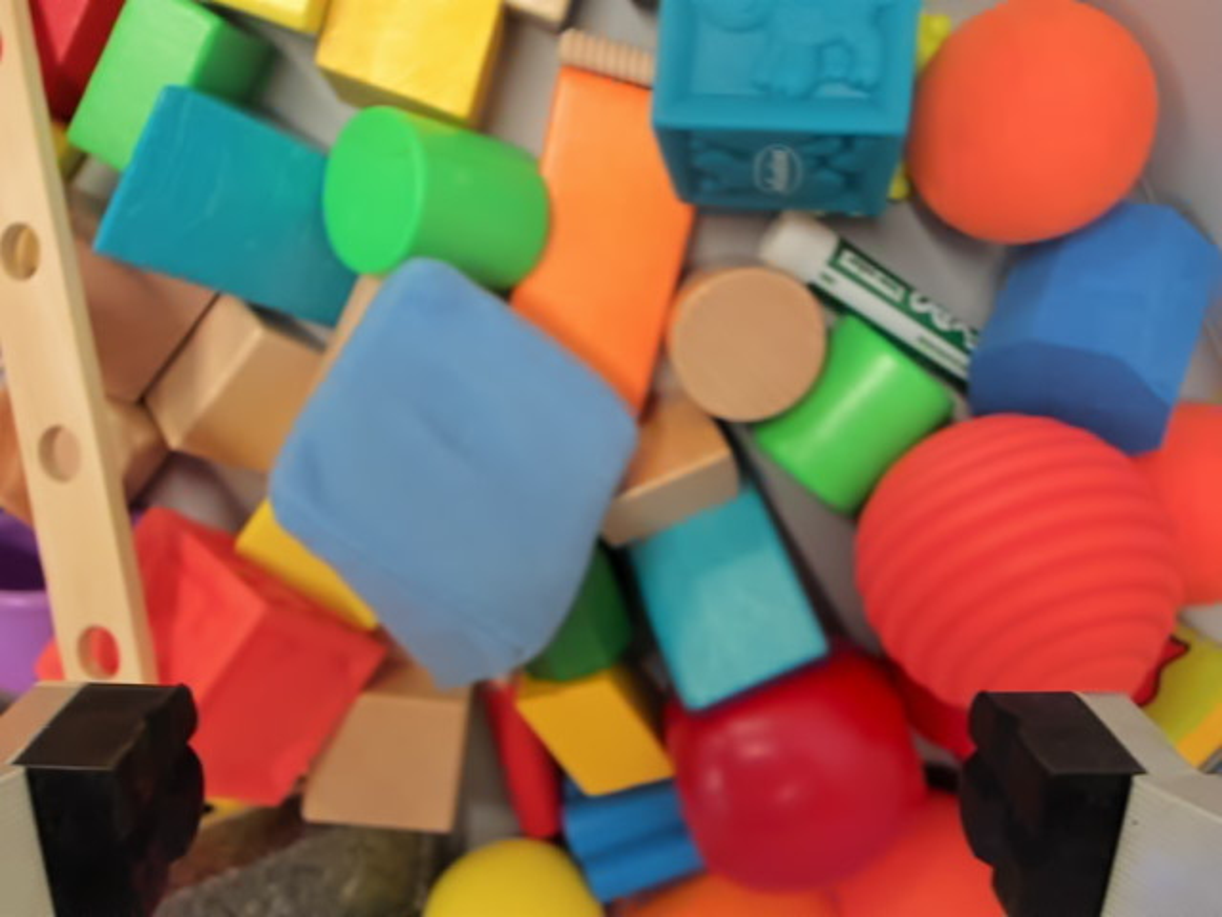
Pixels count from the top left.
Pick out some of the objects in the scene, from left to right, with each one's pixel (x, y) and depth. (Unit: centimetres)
1. red wooden block: [71, 37]; 23.6 cm
2. teal wooden block: [153, 46]; 23.7 cm
3. blue foam block: [210, 195]; 24.4 cm
4. orange wooden block: [241, 379]; 27.9 cm
5. yellow wooden block: [262, 539]; 27.0 cm
6. red wooden block: [270, 673]; 25.3 cm
7. green cylinder block: [400, 186]; 24.0 cm
8. yellow wooden block: [434, 58]; 25.1 cm
9. blue foam block: [455, 465]; 21.8 cm
10. yellow wooden block: [602, 728]; 29.7 cm
11. orange wooden block: [606, 277]; 27.7 cm
12. blue foam block: [634, 841]; 31.3 cm
13. orange wooden block: [682, 465]; 25.9 cm
14. blue foam block: [730, 614]; 28.1 cm
15. blue foam block: [758, 104]; 20.9 cm
16. green cylinder block: [869, 404]; 27.0 cm
17. red ridged ball: [1001, 553]; 23.1 cm
18. orange ball: [1033, 119]; 22.7 cm
19. blue foam block: [1096, 329]; 24.6 cm

